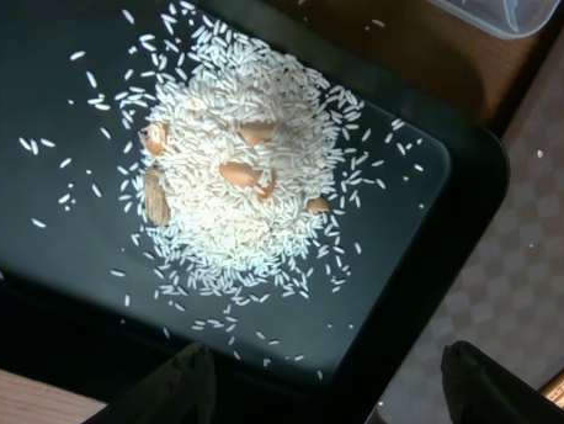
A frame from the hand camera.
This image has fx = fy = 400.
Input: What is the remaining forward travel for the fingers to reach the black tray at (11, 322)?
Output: 7.9 cm.
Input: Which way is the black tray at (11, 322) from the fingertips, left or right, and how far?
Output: About 15.1 cm to the left, I think.
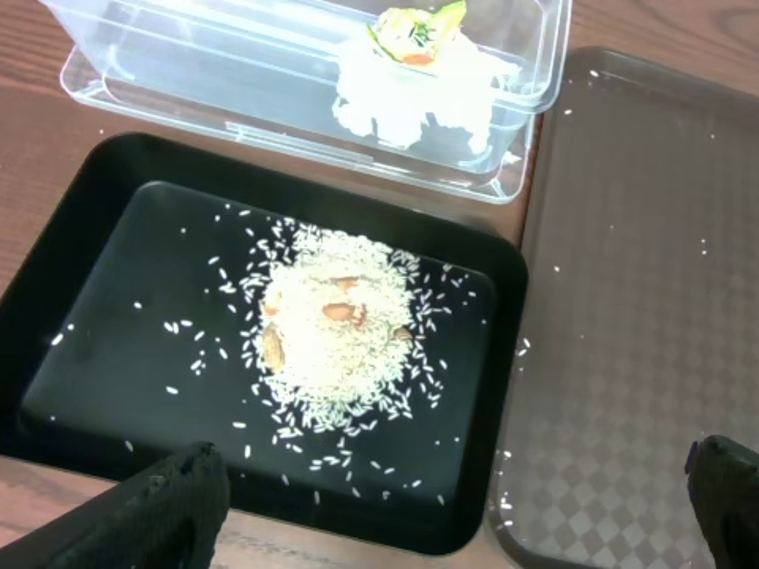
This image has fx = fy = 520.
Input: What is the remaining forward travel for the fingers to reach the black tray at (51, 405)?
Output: 15.1 cm.
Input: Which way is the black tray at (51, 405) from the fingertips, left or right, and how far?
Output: About 22.2 cm to the left, I think.
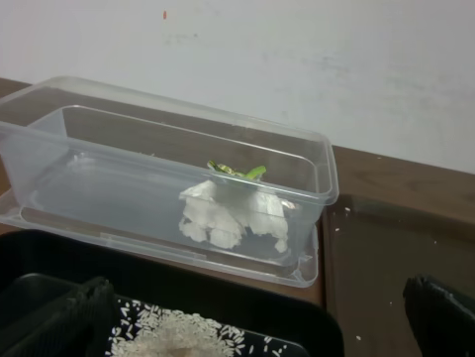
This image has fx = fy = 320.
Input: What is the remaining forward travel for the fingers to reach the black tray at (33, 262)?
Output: 13.3 cm.
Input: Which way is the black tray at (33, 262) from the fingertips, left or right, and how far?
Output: About 18.5 cm to the left, I think.
